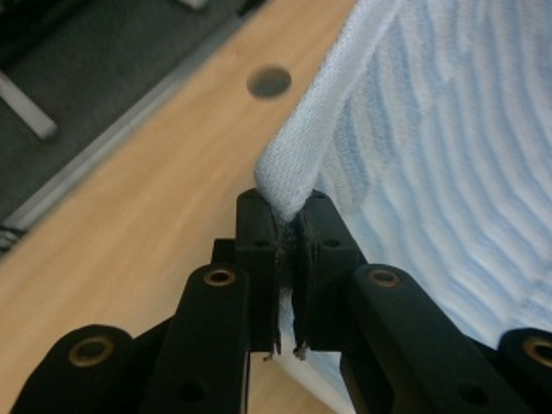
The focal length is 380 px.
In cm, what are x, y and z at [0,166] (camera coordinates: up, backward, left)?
(14.9, -128.6, 101.0)

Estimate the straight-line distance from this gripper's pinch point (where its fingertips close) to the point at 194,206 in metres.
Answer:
0.254

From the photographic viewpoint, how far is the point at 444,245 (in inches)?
11.15

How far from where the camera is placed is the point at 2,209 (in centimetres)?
121.6

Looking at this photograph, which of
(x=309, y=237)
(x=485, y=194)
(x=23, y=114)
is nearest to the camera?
(x=309, y=237)

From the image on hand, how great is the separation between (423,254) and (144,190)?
0.856ft

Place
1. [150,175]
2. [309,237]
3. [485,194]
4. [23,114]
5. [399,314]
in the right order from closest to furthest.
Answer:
[399,314] < [309,237] < [485,194] < [150,175] < [23,114]

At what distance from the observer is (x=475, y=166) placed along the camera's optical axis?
28.9 centimetres

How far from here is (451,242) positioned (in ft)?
0.937

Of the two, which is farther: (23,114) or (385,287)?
(23,114)

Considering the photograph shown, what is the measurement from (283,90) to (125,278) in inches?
9.85

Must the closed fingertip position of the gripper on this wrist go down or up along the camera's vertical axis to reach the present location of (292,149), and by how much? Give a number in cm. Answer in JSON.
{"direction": "up", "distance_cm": 2.4}

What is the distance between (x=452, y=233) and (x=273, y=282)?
0.241 metres

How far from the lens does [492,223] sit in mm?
297

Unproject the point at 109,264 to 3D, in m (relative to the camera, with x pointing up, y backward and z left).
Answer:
(-0.054, -0.339, 0.157)

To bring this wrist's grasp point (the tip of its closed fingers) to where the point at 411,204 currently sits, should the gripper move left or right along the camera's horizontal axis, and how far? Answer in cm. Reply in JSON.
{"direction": "right", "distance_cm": 9.3}

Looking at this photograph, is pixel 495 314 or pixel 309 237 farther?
pixel 495 314

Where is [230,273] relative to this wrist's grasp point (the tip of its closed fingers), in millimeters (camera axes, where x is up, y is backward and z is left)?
(-6, 39, 9)

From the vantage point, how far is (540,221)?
299 mm

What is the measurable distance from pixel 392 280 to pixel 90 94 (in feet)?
5.097

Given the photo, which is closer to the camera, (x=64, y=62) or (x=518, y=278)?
(x=518, y=278)

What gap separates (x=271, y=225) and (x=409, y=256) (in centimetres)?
20.5

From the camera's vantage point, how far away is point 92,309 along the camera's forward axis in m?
0.322

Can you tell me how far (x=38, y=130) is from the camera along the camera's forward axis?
127.9 centimetres

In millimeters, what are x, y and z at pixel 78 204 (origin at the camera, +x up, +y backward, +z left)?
(3, -372, 205)

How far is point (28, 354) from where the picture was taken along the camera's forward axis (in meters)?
0.311

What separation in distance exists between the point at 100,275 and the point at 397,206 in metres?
0.264
